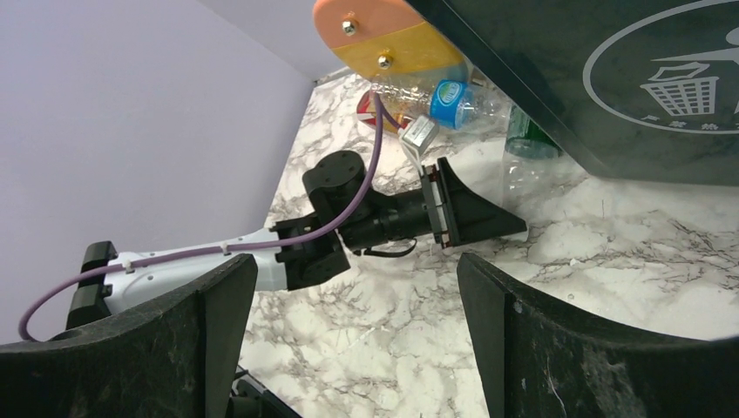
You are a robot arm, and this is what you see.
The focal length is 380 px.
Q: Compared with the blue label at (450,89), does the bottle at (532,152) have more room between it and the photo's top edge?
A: yes
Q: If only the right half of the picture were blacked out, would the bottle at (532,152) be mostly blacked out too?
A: yes
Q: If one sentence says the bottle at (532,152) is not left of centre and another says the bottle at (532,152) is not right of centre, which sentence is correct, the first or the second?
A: the first
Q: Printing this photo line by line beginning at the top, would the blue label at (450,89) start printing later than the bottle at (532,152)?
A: no
